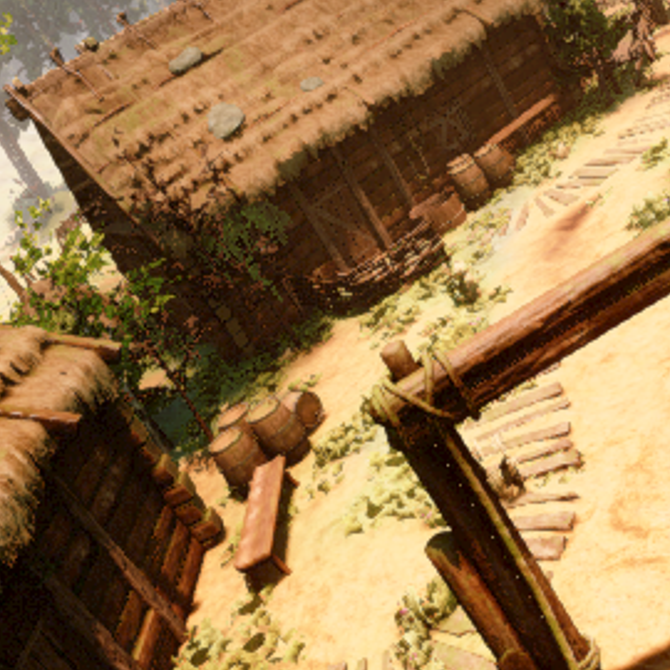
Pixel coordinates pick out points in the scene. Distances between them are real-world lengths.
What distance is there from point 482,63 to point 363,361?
10073 millimetres

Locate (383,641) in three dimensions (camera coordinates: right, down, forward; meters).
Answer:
(0.55, 3.31, 8.63)

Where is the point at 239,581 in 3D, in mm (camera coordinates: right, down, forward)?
(-1288, 3387, 11039)

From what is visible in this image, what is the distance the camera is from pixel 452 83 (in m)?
20.6

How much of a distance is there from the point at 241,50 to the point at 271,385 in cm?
903

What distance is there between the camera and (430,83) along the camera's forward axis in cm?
1989

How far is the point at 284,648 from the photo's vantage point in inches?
366

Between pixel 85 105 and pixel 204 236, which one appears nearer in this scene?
pixel 204 236

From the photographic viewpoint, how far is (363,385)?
1427cm

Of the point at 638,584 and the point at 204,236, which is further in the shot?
the point at 204,236

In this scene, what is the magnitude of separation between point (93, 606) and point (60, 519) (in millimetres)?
1086

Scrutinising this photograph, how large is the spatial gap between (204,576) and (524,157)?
1361cm

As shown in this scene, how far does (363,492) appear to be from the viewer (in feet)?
35.9

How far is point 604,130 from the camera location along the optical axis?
1898cm

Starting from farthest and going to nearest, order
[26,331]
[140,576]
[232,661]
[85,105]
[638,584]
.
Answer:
[85,105], [26,331], [140,576], [232,661], [638,584]

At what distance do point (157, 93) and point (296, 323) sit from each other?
6.62m

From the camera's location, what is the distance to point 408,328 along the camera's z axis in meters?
15.2

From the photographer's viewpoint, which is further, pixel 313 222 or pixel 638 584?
pixel 313 222

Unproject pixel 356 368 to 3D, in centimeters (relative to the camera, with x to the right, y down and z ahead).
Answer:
(44, 63, 1532)

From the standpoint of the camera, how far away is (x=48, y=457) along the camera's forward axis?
30.6 feet

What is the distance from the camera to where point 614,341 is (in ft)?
37.1

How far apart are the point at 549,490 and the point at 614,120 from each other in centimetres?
1294

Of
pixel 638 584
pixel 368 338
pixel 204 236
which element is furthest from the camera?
pixel 204 236
